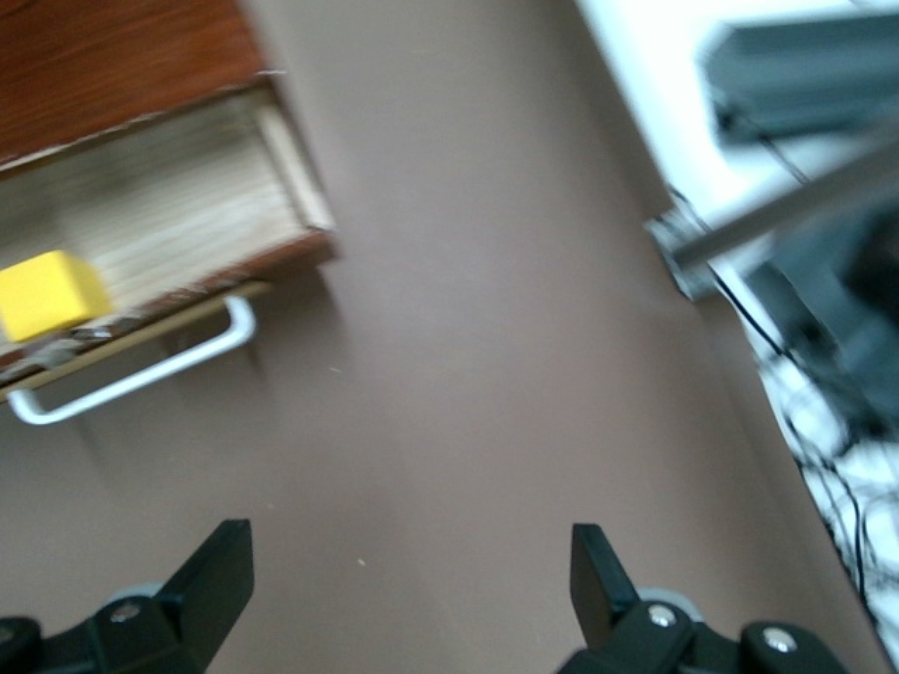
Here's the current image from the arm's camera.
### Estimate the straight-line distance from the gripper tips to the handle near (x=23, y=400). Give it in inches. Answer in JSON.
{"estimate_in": 13.9}

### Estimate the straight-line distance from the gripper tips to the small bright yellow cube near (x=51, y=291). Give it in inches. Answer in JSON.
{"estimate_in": 13.4}

